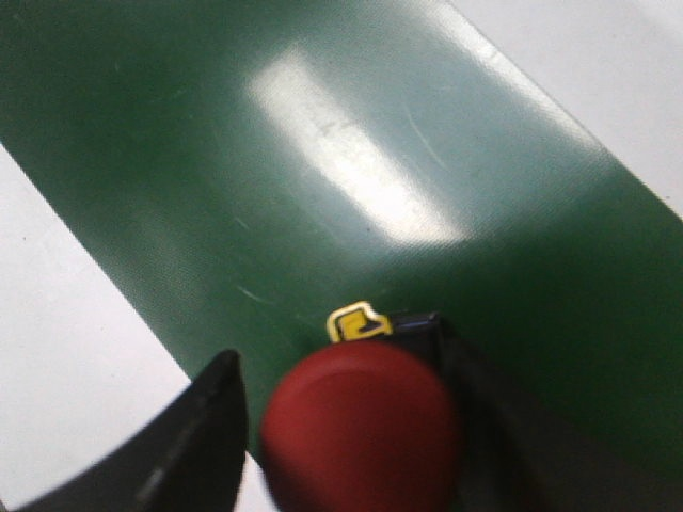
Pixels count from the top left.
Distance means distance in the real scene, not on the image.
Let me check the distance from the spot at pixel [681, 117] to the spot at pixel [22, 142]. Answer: 264 millimetres
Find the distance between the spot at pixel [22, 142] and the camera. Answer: 202 millimetres
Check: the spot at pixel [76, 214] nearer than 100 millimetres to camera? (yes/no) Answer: No
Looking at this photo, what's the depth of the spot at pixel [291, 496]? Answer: 94 millimetres
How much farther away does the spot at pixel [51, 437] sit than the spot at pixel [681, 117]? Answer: 50 millimetres
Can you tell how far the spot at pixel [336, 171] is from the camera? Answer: 177 millimetres
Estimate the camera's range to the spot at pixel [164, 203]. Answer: 189 millimetres
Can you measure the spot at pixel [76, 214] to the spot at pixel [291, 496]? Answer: 145 millimetres
